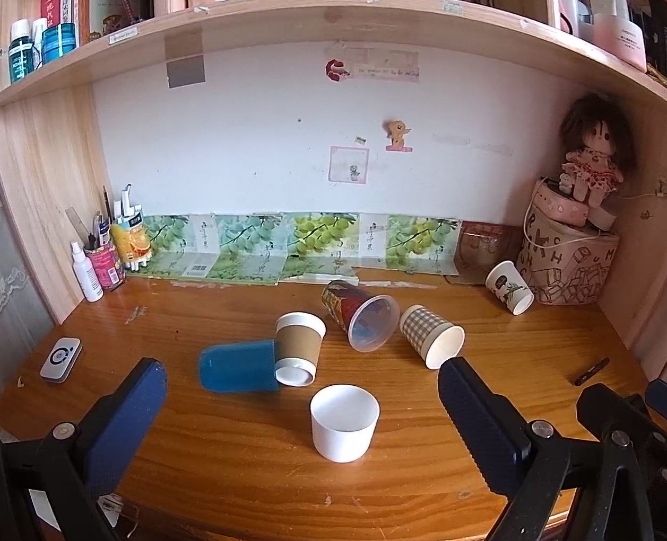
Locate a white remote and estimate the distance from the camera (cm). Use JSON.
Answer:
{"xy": [61, 359], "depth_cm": 38.8}

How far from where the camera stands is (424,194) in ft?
2.02

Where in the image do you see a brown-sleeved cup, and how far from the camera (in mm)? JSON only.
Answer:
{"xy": [297, 348], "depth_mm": 409}

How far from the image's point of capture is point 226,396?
1.315ft

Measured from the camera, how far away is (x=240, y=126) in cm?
55.9

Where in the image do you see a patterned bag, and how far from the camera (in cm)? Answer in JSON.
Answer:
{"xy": [569, 263], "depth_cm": 51.2}

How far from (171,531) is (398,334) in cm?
42.9

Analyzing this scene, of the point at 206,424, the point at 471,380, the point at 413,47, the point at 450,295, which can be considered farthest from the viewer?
the point at 450,295

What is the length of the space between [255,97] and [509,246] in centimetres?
61.5

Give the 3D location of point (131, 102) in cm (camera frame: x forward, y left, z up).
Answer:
(51.9, 41.2, 35.5)

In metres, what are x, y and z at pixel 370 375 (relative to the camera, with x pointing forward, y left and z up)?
(0.441, -0.054, -0.147)

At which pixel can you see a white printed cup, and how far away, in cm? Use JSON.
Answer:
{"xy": [509, 286], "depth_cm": 53.8}

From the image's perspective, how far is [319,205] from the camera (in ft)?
2.11

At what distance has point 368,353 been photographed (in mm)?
477

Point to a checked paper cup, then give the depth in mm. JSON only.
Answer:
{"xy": [431, 343], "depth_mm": 418}

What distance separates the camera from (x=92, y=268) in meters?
0.53

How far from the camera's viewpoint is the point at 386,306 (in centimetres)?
49.3

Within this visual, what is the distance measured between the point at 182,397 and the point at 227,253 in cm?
38.9

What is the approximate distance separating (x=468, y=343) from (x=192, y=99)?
0.66 meters

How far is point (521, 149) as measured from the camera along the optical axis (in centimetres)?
54.7

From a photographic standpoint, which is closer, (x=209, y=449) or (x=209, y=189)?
(x=209, y=449)

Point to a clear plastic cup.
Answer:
[365, 319]

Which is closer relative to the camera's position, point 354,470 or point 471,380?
point 471,380
